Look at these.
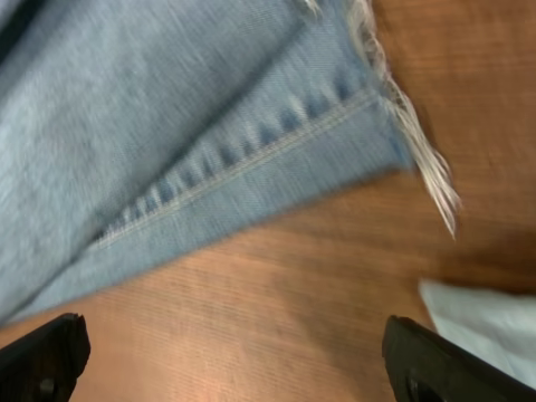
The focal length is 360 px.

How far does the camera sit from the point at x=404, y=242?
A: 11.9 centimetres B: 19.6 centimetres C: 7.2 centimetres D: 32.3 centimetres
A
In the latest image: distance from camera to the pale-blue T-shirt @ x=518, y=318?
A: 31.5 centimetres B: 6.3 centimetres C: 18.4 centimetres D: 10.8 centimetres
D
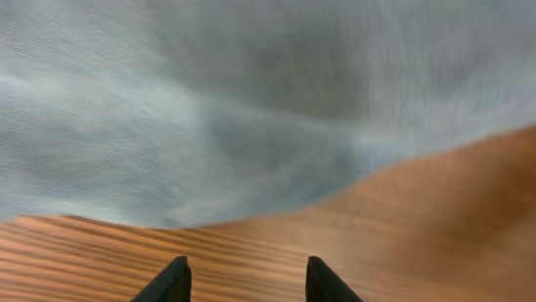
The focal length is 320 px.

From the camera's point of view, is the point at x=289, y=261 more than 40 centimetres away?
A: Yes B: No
B
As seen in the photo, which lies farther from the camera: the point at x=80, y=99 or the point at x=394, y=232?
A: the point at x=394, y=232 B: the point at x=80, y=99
A
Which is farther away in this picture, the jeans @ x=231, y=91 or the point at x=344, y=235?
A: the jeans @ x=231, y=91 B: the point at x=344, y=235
B
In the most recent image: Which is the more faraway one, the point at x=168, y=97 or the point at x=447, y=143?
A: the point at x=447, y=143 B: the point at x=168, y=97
A
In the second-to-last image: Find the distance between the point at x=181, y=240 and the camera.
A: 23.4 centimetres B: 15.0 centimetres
B
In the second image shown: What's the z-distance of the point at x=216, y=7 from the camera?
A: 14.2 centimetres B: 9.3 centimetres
A
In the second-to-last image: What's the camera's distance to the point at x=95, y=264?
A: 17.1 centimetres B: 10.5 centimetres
A
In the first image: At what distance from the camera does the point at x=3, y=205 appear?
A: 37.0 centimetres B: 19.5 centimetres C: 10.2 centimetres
B
